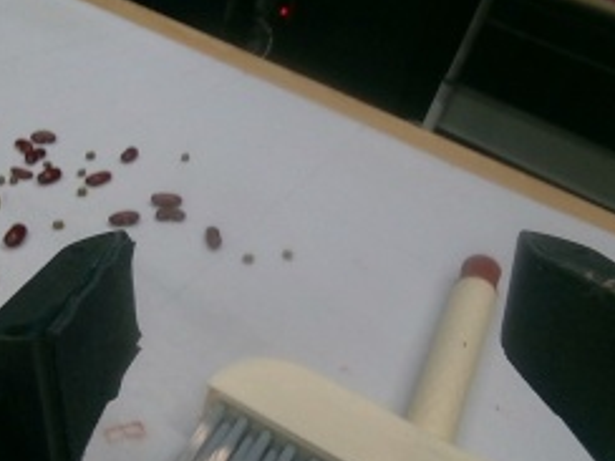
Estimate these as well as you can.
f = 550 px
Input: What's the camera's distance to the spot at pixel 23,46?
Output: It's roughly 420 mm from the lens.
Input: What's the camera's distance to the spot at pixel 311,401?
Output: It's roughly 205 mm from the lens.
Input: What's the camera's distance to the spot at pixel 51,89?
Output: It's roughly 378 mm from the lens.
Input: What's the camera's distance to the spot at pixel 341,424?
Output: It's roughly 198 mm from the lens.
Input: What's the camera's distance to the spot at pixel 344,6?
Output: It's roughly 1804 mm from the lens.
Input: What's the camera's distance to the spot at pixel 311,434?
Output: It's roughly 192 mm from the lens.
